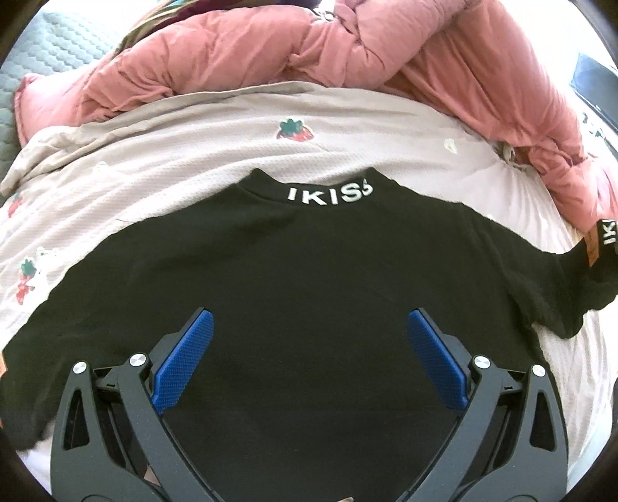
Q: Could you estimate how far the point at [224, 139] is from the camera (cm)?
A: 28 cm from the camera.
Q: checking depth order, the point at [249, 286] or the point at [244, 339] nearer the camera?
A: The nearer one is the point at [244, 339].
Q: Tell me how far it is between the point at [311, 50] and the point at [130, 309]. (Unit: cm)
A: Around 44 cm.
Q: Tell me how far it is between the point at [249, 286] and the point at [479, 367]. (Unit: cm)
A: Estimated: 15 cm.
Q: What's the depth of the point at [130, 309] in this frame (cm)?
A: Maybe 14 cm.
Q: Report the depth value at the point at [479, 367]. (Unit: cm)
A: Roughly 6 cm.
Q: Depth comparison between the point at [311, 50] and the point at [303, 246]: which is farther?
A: The more distant is the point at [311, 50].
